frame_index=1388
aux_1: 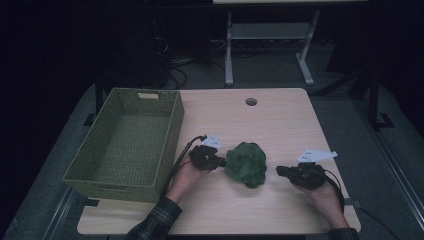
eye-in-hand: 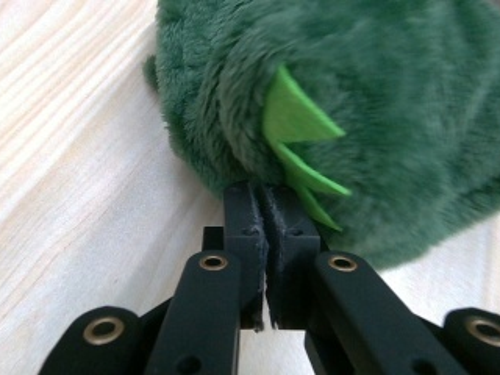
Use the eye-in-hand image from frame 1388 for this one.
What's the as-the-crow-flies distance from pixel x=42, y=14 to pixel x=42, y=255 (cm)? Somewhere around 13.7 cm.
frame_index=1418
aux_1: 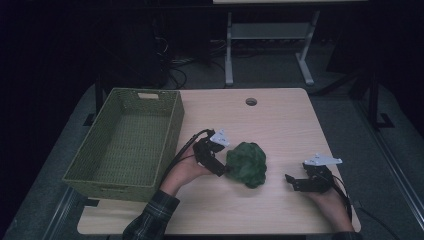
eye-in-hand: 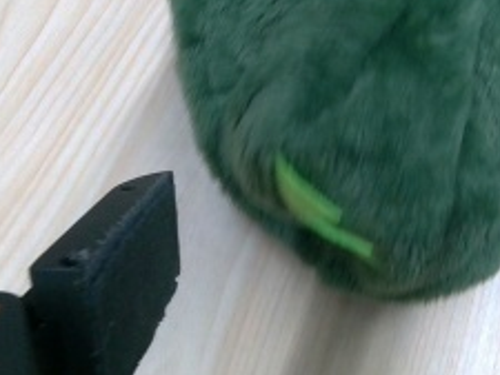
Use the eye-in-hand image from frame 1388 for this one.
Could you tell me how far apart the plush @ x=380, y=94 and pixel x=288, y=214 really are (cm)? Somewhere around 4.2 cm.
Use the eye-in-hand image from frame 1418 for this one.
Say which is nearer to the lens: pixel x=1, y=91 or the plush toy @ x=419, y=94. The plush toy @ x=419, y=94 sits closer.
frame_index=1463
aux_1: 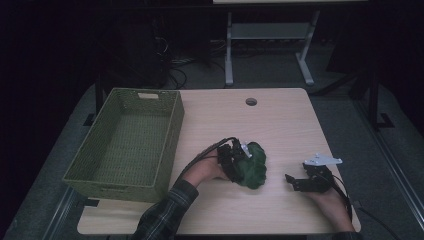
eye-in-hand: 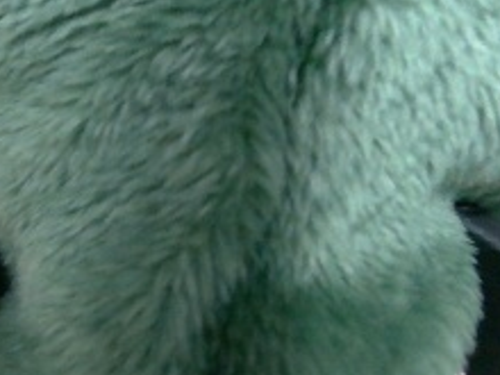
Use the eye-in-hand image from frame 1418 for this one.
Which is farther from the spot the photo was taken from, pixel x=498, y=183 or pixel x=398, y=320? It would be pixel x=398, y=320.
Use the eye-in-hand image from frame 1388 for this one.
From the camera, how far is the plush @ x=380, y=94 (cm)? I'd say 9.4 cm.
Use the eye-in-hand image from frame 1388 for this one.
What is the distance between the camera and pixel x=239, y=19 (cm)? The depth is 8.3 cm.
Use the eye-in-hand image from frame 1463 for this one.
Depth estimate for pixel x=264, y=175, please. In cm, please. Maybe 7.4 cm.
